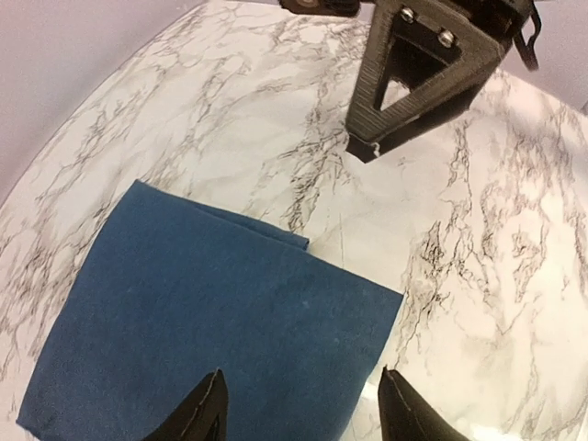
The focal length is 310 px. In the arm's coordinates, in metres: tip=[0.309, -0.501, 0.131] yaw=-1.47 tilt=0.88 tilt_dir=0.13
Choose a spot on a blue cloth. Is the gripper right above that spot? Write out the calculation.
Blue cloth: at (188, 288)
Spot straight below the gripper: (310, 376)
Error right in the image ≈ -0.094 m
Error up in the image ≈ 0.064 m
Image right, in the arm's axes = (cos(yaw), sin(yaw)) = (cos(-1.47), sin(-1.47)) = (0.101, -0.995)
Image up, in the arm's axes = (-sin(yaw), cos(yaw)) = (0.995, 0.101)
Move = error right × image right + error up × image up = -0.094 × (0.101, -0.995) + 0.064 × (0.995, 0.101) = (0.054, 0.100) m
New position = tip + move = (0.309, -0.501) + (0.054, 0.100) = (0.363, -0.401) m
Length of the move = √(0.054² + 0.100²) = 0.114 m
Lined up (within 0.02 m)? 0.114 ≥ 0.02, so no
